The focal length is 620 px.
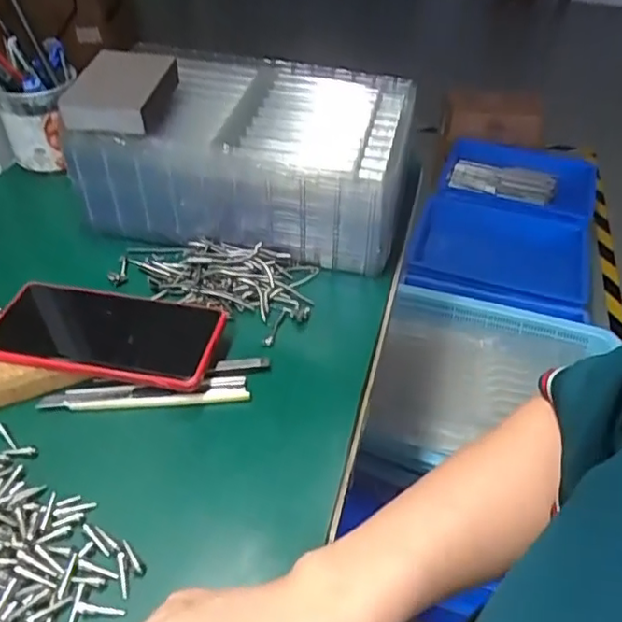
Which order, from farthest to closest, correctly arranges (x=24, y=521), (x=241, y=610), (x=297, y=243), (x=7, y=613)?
(x=297, y=243) > (x=24, y=521) > (x=7, y=613) > (x=241, y=610)

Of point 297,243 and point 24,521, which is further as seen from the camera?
point 297,243

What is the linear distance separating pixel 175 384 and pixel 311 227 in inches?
6.94

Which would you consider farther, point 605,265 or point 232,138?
point 605,265

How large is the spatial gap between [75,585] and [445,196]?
1420 millimetres

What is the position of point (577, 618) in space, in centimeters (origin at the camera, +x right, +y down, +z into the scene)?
(8.9, 10.3, 20.7)

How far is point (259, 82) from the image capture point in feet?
1.77

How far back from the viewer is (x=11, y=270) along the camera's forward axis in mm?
651

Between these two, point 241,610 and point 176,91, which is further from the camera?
point 176,91

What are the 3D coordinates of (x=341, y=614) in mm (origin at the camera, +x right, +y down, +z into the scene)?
(14, 138, 284)

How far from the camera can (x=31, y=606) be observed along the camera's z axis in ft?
1.07

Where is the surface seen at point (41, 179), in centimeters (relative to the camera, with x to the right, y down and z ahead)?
(-26.8, -13.1, 61.9)

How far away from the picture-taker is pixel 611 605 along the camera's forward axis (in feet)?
0.65

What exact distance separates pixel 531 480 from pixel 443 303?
595mm

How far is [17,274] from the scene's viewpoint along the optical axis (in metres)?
0.65

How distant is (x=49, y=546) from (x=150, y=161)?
28.7cm

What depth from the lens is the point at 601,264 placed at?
1.65 metres

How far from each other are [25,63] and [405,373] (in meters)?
0.56

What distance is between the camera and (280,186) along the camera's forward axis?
485 millimetres

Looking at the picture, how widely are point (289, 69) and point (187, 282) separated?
0.22 m

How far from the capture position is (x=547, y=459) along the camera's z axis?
12.87 inches

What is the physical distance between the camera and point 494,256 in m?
1.54

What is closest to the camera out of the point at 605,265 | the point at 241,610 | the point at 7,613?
the point at 241,610
